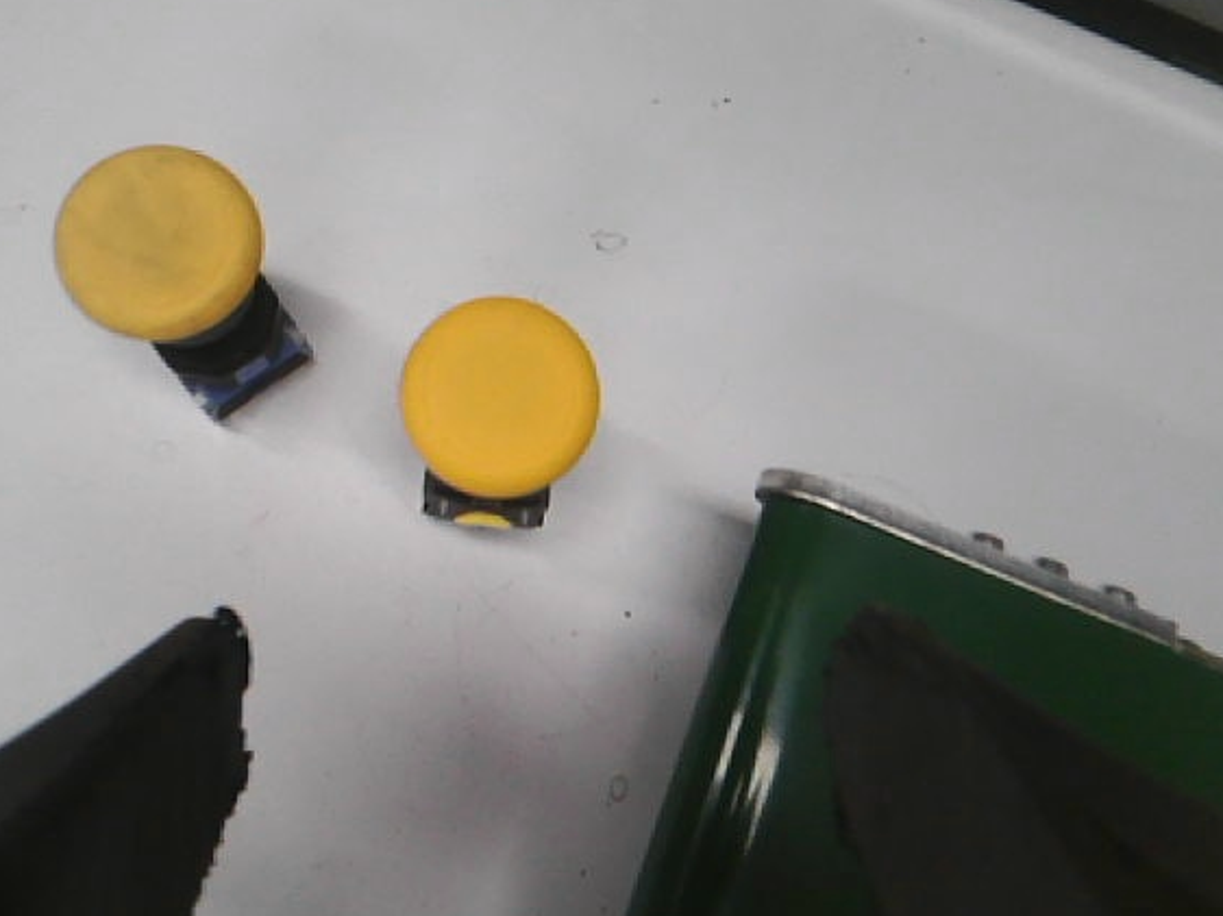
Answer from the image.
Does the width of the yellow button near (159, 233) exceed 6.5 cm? No
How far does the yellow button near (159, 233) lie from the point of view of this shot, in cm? About 20.0 cm from the camera.
